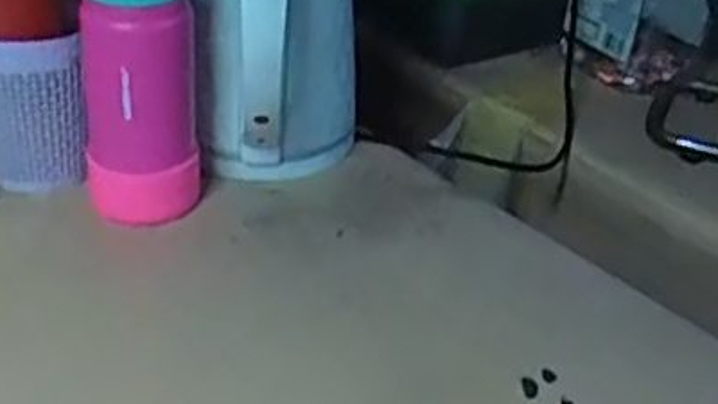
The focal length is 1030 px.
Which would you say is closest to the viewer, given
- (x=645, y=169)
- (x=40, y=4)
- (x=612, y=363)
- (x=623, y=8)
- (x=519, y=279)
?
(x=612, y=363)

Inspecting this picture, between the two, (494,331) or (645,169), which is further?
(645,169)

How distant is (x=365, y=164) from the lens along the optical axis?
31.52 inches

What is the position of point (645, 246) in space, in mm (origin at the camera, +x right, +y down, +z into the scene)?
(233, 37, 840)

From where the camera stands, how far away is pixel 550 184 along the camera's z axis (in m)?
0.895

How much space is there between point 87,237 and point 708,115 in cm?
64.3

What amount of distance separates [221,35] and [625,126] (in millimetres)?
380

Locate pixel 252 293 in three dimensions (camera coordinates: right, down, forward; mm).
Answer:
(-67, 57, 649)

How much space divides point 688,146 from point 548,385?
36.4 centimetres

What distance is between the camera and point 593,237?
87.1 cm

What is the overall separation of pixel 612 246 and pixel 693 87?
0.244 metres

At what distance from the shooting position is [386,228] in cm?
72.0

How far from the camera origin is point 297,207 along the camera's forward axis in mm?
742

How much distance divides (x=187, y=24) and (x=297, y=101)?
0.113m

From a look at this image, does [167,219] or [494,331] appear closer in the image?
[494,331]

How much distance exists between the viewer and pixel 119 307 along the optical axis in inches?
24.91

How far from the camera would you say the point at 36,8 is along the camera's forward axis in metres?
0.718

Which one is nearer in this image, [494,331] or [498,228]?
[494,331]

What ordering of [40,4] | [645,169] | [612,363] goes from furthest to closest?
1. [645,169]
2. [40,4]
3. [612,363]

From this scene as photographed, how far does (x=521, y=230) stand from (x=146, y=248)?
0.846 feet

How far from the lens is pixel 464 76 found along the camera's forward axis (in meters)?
1.005

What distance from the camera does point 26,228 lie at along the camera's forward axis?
0.700 meters

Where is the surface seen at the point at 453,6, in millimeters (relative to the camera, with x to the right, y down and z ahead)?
(91, -188, 987)
